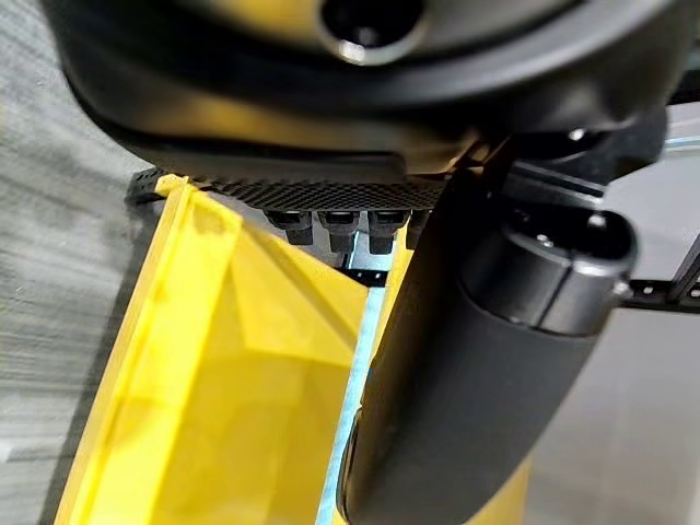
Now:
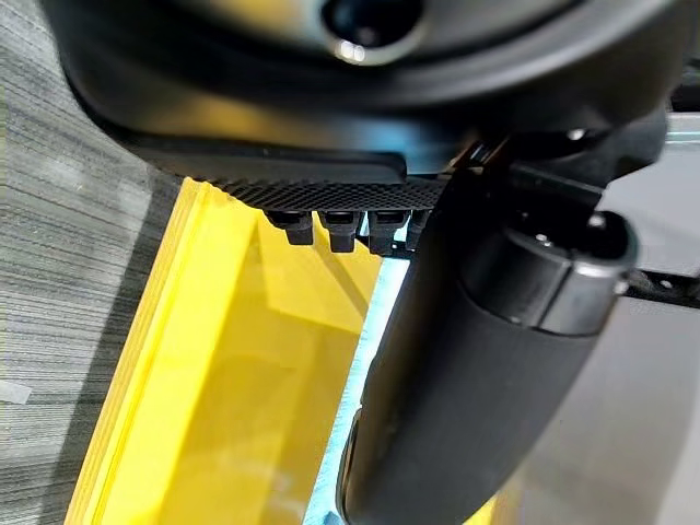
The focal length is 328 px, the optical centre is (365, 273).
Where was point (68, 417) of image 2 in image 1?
[49, 474]
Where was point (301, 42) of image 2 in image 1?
on the gripper
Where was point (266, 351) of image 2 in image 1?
[247, 393]
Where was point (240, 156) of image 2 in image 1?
on the gripper
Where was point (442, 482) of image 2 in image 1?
on the gripper
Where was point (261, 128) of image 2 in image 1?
on the gripper
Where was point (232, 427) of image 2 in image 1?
[214, 476]
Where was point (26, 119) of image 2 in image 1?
[11, 185]
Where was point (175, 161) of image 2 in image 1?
on the gripper
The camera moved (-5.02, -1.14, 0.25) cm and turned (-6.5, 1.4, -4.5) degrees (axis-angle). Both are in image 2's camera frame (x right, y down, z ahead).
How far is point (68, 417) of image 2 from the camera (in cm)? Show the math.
In image 1: (49, 474)
Lens distortion: too large to triangulate
Depth ≈ 47.8 cm
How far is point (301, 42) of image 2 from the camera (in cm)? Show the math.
In image 1: it moves with the camera, so can't triangulate
Depth ≈ 4.3 cm
